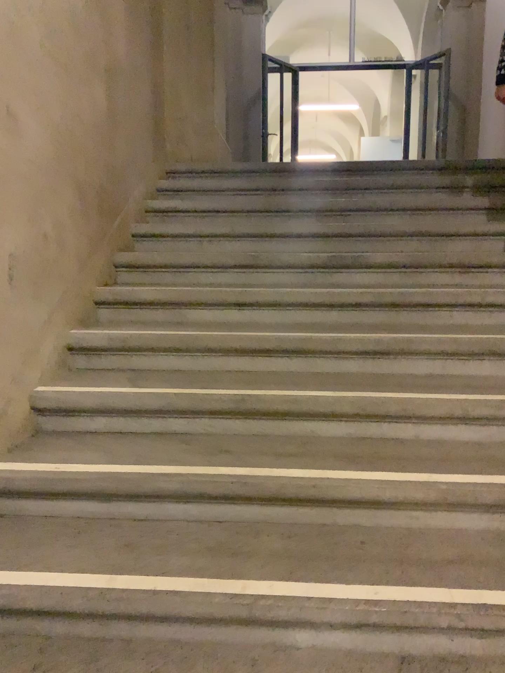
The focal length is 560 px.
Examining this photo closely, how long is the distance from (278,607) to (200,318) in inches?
53.3

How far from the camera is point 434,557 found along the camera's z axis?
145 centimetres

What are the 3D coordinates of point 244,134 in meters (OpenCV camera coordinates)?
(-0.06, -1.74, 4.97)

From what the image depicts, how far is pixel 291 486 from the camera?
5.27ft

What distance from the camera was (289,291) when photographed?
258 centimetres

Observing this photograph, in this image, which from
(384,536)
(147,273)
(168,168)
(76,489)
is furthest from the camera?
(168,168)

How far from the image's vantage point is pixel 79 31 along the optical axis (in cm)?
235

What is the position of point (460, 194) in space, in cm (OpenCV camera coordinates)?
(125, -80, 333)

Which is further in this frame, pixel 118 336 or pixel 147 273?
pixel 147 273

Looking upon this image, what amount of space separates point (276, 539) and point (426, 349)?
103 cm

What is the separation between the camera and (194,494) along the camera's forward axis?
1.64 m

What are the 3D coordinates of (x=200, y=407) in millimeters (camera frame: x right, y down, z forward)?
(-178, 271, 1930)

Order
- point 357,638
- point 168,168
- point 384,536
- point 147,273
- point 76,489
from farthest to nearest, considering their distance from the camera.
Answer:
point 168,168, point 147,273, point 76,489, point 384,536, point 357,638

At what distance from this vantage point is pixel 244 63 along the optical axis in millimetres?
4914

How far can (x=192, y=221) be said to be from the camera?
10.4 feet

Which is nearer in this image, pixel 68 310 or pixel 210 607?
pixel 210 607

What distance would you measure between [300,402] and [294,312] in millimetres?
619

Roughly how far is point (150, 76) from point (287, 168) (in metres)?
1.07

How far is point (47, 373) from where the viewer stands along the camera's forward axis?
2062 mm

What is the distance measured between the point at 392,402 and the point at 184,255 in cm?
141

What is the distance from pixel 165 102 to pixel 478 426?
289 centimetres

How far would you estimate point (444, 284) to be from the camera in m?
2.56

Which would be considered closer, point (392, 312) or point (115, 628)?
point (115, 628)
